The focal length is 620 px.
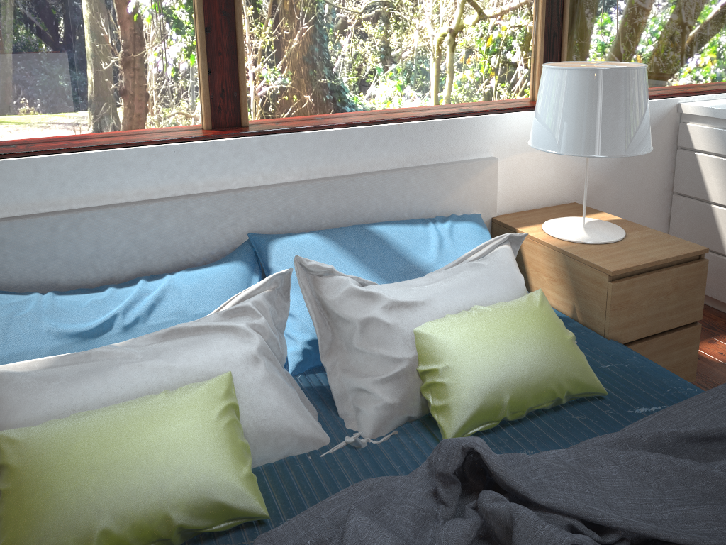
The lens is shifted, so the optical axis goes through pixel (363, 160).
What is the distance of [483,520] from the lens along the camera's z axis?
3.27 ft

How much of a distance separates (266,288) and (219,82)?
2.39 ft

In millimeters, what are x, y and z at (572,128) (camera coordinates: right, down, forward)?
(668, -100, 1972)

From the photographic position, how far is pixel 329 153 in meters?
2.07

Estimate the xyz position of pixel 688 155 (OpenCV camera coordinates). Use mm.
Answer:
(1432, -22, 2725)

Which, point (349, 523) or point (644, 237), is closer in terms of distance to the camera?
point (349, 523)

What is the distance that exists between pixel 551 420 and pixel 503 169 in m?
1.08

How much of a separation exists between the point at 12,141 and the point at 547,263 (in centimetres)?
172

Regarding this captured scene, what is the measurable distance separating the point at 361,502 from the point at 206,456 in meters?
0.33

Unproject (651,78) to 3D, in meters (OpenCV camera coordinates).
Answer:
(1.32, -0.37, 2.84)

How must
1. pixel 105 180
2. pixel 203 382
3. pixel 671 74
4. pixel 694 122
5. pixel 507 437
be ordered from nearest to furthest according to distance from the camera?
pixel 203 382, pixel 507 437, pixel 105 180, pixel 694 122, pixel 671 74

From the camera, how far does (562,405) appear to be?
1558 millimetres

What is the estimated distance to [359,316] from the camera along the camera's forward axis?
1571 mm

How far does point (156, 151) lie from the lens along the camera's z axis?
1.84 m

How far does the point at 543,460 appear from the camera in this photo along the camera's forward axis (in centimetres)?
116

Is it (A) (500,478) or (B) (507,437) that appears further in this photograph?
(B) (507,437)

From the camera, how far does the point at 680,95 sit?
2767 millimetres

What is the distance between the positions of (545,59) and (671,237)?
0.86 metres

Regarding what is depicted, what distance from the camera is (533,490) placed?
1.05 metres

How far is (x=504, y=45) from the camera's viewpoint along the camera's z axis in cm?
246

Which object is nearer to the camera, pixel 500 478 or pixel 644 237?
pixel 500 478

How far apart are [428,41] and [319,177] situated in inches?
26.7

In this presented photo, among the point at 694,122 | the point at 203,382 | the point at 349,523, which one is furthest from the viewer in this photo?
the point at 694,122
